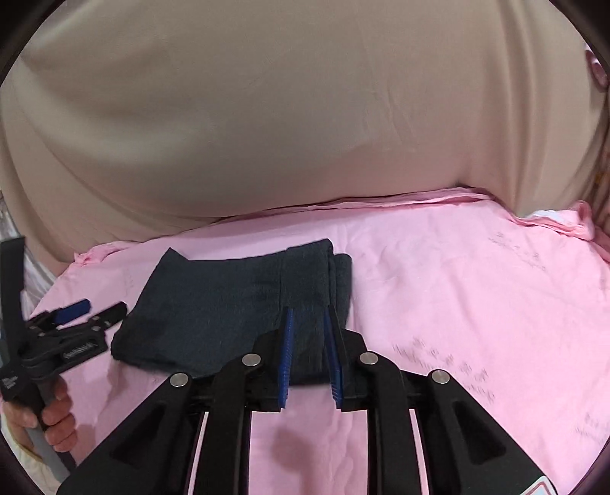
- If you measured from the camera, would the beige cloth backdrop at [286, 114] or the spot at pixel [493, 231] be closer?
- the beige cloth backdrop at [286, 114]
- Has the pants at [236, 301] got more than 60 centimetres of space between it and the camera?
- no
- What depth would a depth sensor at the camera report for the spot at pixel [208, 154] (cm)? Round it. Don't use digits.
- twenty-six centimetres
- farther from camera: the spot at pixel [390, 291] or the spot at pixel [410, 349]?
- the spot at pixel [390, 291]
- For my depth test, please say which of the spot at pixel [267, 86] and the spot at pixel [218, 293] is the farther object.
- the spot at pixel [218, 293]
- Can you tell me which is farther away, the spot at pixel [485, 228] or the pink sheet at [477, 305]?
- the spot at pixel [485, 228]
- How far apart are the beige cloth backdrop at [286, 114] and the pants at [236, 301] in real space, point to point (cm)? Round it. Don't use digits.
- twenty-two centimetres
- What is the true 3D distance from the spot at pixel [493, 231] to the pink sheet at [477, 305] (cm)? Round it. Don't use digits.
- sixteen centimetres
